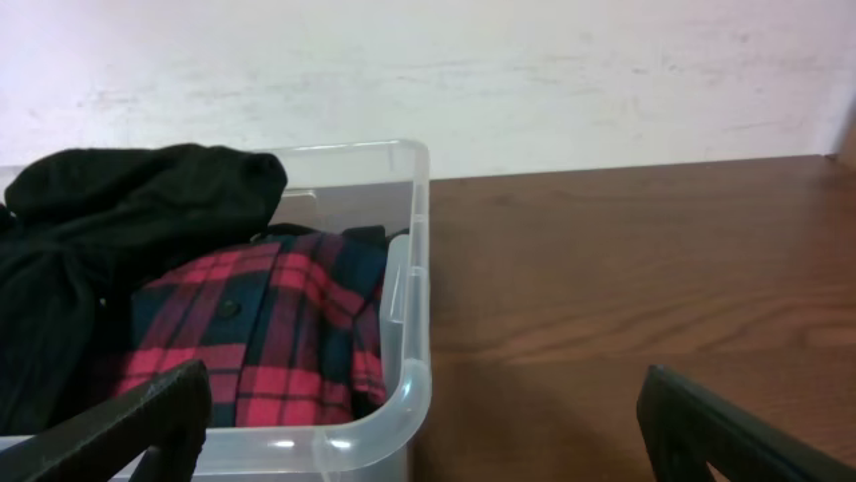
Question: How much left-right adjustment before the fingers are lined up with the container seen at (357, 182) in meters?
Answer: Left: 0.057 metres.

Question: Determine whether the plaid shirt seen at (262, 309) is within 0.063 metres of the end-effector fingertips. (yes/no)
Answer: No.

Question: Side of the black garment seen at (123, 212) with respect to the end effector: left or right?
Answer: Left.

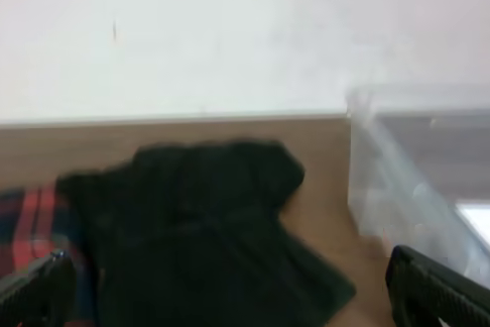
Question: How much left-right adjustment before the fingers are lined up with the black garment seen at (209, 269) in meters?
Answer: Left: 0.011 metres.

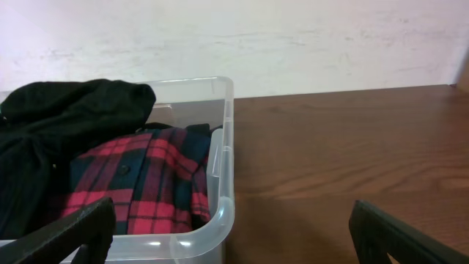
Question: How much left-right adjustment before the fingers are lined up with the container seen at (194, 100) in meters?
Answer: Left: 0.059 metres.

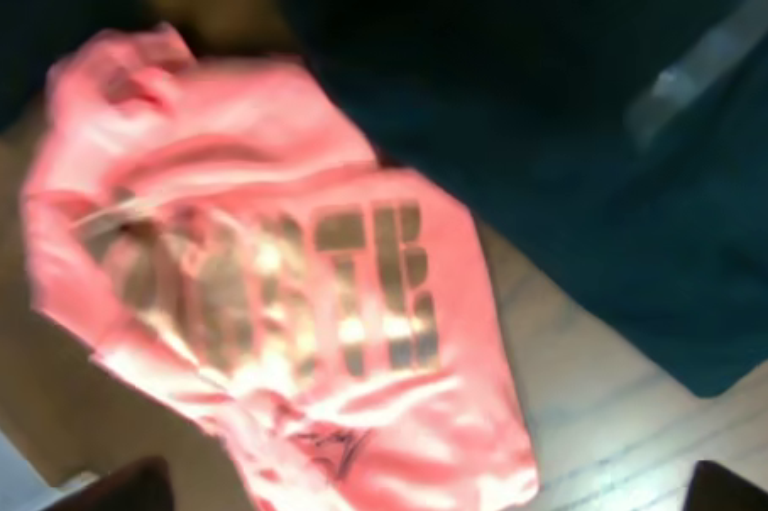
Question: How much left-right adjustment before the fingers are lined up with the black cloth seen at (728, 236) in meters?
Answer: Right: 0.098 metres.

